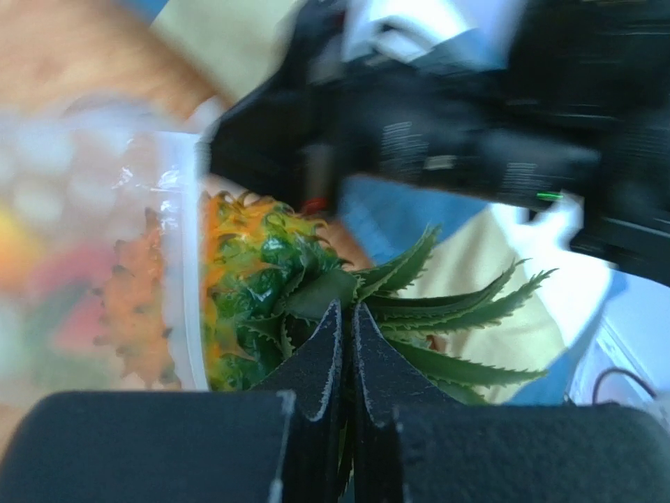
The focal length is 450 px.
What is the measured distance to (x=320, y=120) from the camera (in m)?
0.208

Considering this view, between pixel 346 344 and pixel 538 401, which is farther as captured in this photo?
pixel 538 401

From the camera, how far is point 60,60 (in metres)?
0.436

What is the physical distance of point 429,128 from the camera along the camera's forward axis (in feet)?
0.662

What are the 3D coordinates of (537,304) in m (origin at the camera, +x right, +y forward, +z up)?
(0.222, 0.488, -0.058)

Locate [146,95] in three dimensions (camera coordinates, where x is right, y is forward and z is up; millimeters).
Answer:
(-194, 473, 161)

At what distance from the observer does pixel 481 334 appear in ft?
1.594

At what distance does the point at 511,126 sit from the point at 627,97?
45 mm

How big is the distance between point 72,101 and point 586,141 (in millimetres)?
436

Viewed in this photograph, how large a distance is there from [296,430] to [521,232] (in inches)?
19.42

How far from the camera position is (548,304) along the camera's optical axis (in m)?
0.492

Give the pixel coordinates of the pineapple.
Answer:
(239, 267)

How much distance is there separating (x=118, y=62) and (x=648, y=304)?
2.791 feet

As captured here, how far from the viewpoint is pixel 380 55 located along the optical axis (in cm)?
20.4

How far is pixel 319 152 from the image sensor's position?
0.683 feet

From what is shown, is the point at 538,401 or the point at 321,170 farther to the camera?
the point at 538,401

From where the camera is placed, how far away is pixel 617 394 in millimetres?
742

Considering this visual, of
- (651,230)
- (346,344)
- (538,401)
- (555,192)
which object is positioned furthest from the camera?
(538,401)
